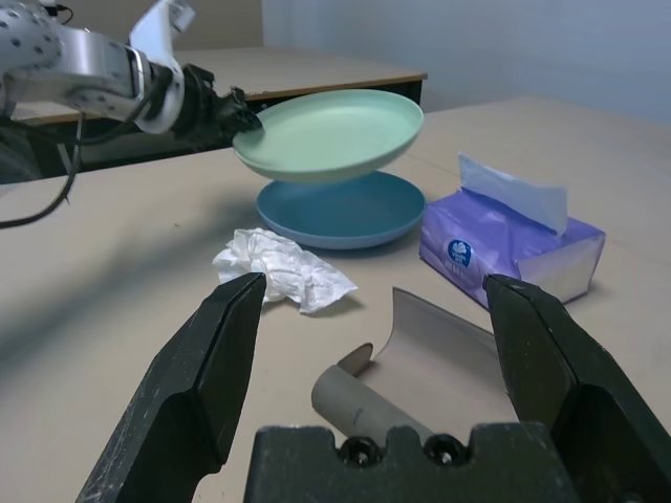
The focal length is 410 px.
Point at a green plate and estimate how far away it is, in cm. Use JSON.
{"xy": [337, 135], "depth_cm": 45.5}
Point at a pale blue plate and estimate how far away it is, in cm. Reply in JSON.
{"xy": [364, 212], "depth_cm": 48.0}
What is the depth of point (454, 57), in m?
1.66
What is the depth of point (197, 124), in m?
0.38
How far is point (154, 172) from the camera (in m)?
0.59
